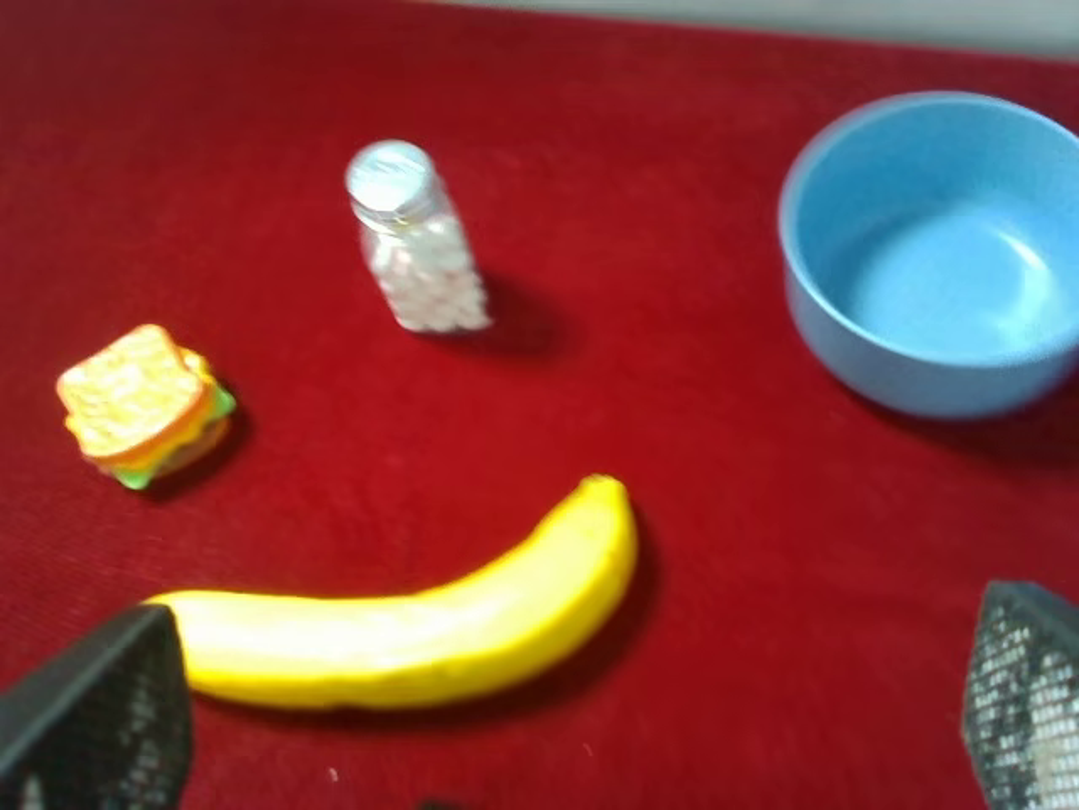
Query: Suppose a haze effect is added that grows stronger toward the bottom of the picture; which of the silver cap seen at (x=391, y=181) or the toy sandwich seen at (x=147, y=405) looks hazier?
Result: the toy sandwich
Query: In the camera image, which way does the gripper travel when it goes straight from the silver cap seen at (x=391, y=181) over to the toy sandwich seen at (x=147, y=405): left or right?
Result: left
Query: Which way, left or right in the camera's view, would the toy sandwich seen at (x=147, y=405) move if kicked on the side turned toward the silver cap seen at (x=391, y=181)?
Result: left
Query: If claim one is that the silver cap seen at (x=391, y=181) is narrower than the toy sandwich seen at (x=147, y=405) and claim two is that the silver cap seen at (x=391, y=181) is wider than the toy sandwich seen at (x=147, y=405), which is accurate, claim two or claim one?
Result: claim one
